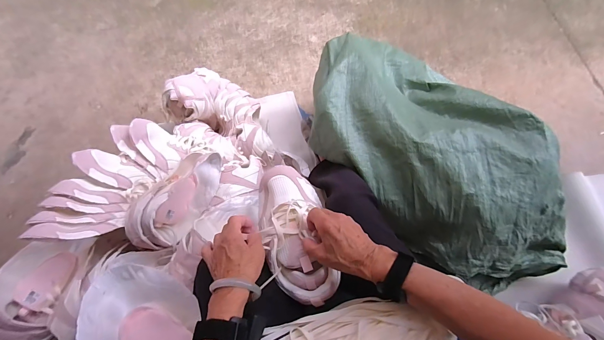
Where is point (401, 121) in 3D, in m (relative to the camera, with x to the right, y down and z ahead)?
(0.239, -0.116, 0.670)

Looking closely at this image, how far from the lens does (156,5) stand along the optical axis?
155.7 centimetres

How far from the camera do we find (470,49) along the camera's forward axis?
4.289 feet

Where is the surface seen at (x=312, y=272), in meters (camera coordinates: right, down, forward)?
(0.017, 0.165, 0.449)

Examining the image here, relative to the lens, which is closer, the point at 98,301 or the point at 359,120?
the point at 98,301

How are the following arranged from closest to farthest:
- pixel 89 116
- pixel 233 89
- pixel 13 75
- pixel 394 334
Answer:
pixel 394 334 → pixel 233 89 → pixel 89 116 → pixel 13 75

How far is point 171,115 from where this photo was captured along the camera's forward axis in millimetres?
929

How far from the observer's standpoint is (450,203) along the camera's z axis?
2.122ft

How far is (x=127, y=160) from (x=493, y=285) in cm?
100.6

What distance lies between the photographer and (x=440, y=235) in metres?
0.69

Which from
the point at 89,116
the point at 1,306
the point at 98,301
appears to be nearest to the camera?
the point at 98,301

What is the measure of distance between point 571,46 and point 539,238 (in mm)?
1273

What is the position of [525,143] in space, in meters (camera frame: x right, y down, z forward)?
(0.525, -0.062, 0.653)

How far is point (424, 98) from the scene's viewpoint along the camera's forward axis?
784 mm

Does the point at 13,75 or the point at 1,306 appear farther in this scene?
the point at 13,75

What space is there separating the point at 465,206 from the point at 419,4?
1327 mm

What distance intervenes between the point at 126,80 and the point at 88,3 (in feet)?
2.55

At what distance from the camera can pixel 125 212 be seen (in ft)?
1.98

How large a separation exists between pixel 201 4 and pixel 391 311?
176.0 cm

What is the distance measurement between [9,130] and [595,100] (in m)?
2.37

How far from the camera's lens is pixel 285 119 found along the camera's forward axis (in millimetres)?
1082

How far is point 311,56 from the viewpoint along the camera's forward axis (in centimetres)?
129.4

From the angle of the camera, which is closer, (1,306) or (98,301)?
(98,301)
